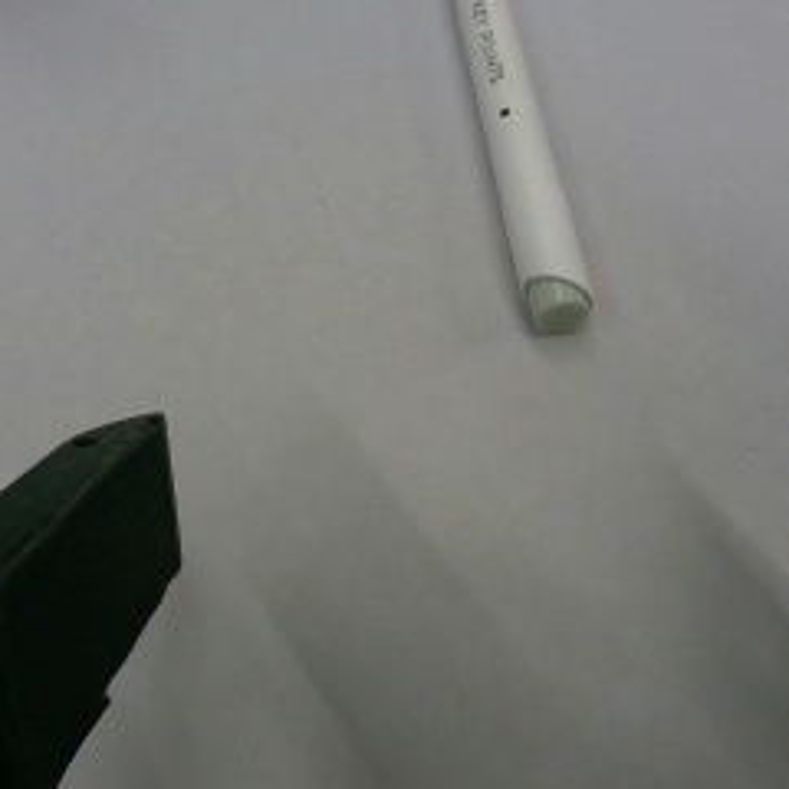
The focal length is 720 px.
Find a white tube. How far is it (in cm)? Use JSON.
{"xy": [553, 281], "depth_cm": 13.0}
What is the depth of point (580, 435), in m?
0.13
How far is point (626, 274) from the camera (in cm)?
14.2
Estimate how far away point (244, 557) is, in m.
0.12
